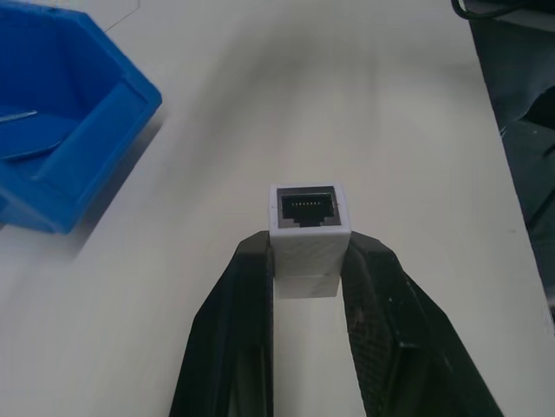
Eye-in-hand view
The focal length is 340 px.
(1) I need the actual distance from pixel [235, 294] to the white coupler at [306, 234], not the on-screen one. In metres, please. Return JSON.
Solution: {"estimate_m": 0.026}
(2) Pixel [322, 275] is how far from pixel [205, 202], in metres? Return JSON.
Solution: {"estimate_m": 0.143}
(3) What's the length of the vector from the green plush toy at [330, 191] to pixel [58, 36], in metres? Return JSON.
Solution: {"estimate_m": null}
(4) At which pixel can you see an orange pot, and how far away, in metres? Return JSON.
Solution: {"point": null, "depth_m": null}
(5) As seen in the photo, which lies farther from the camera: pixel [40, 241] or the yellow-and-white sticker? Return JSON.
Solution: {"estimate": null}
